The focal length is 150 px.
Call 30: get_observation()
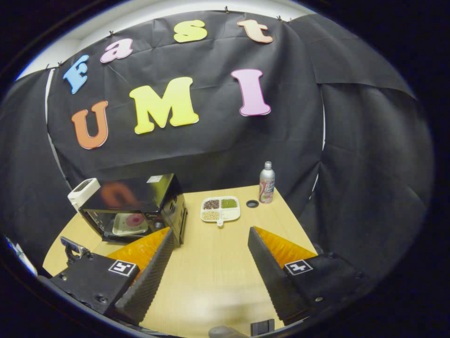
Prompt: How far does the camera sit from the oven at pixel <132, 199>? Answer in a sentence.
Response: The camera depth at the oven at pixel <132, 199> is 14.5 inches.

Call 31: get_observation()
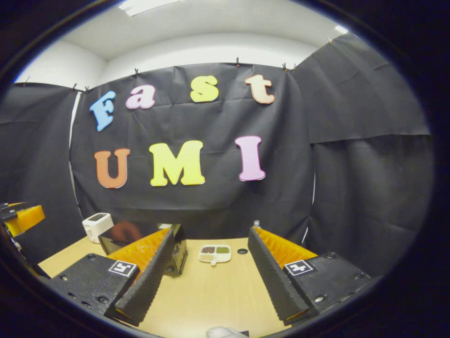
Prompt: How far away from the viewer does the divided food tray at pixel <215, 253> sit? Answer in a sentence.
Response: The divided food tray at pixel <215, 253> appears at a camera distance of 24.1 inches.

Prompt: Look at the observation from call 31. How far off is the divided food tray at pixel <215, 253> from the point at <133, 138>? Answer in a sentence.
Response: The Euclidean distance from the point at <133, 138> to the divided food tray at pixel <215, 253> measures 37.1 inches.

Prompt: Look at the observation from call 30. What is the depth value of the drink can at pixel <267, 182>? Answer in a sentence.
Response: The drink can at pixel <267, 182> lies at roughly 22.0 inches from the camera.

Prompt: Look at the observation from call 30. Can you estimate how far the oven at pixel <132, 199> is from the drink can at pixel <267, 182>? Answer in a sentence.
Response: The straight-line distance between the drink can at pixel <267, 182> and the oven at pixel <132, 199> is 18.6 inches.

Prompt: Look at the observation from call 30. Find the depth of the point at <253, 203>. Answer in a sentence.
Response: The range from the camera to the point at <253, 203> is 23.7 inches.

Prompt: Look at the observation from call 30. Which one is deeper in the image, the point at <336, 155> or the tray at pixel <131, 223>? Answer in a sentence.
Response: Of the tray at pixel <131, 223> and the point at <336, 155>, the more remote from the camera is the point at <336, 155>.

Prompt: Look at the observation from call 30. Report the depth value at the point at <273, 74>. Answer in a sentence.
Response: Seen from the camera, the point at <273, 74> lies at a depth of 24.7 inches.

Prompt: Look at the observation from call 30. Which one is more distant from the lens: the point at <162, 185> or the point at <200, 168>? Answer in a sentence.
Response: Comparing how far the point at <162, 185> and the point at <200, 168> are from the camera, the farther is the point at <200, 168>.

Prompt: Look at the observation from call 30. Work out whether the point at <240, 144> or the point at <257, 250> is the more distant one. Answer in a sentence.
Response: Of the point at <240, 144> and the point at <257, 250>, the more distant from the viewpoint is the point at <240, 144>.

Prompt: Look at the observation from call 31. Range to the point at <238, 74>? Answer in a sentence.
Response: The photo places the point at <238, 74> at a depth of 38.3 inches.

